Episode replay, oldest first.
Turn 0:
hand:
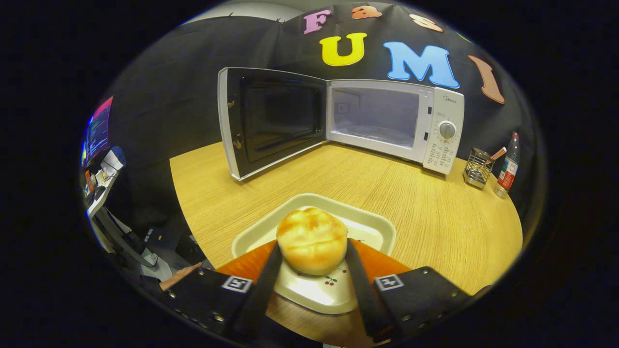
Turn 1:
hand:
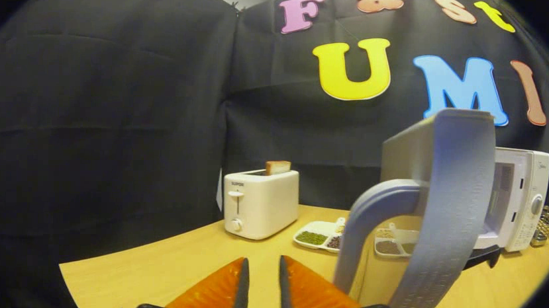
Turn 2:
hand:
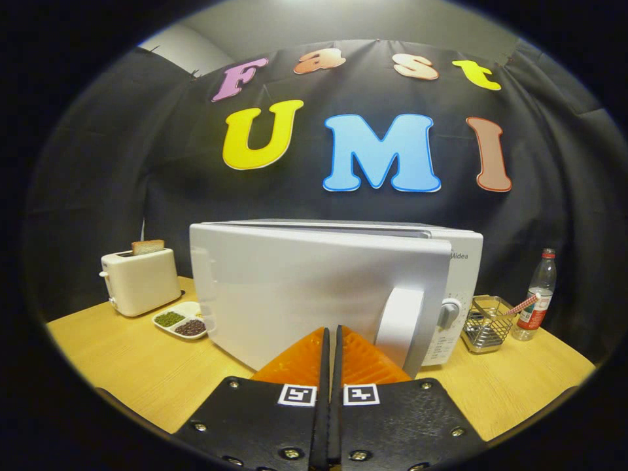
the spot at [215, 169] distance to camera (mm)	685
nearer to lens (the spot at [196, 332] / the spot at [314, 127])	spot at [196, 332]
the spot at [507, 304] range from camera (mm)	267
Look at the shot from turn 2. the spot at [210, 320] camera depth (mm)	263
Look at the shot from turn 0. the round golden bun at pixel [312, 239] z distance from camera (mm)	113
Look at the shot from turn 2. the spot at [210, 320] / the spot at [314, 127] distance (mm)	649
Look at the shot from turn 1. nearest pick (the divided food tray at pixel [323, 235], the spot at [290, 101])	divided food tray at pixel [323, 235]
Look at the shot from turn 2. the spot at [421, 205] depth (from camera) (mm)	534
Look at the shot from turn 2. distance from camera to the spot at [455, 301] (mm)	206
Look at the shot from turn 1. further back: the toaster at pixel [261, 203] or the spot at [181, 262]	toaster at pixel [261, 203]
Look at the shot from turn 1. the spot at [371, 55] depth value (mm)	684
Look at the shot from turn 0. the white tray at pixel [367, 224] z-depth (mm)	185
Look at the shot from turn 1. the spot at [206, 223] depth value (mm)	851
